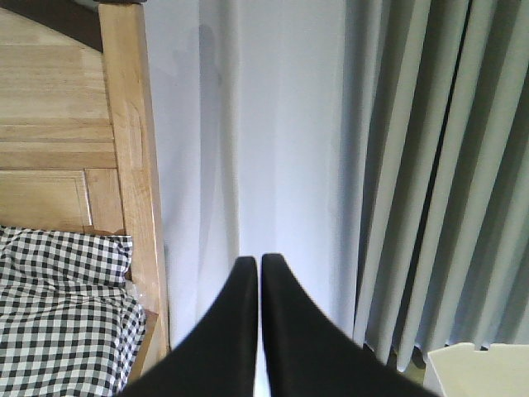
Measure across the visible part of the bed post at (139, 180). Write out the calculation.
Physical size ≈ 7.1 cm
Opposite edges: (120, 182), (157, 179)
Apparent size = √((157 - 120)² + (182 - 179)²) = 37 px
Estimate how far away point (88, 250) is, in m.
0.81
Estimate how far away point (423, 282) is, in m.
1.15
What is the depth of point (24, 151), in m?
0.78
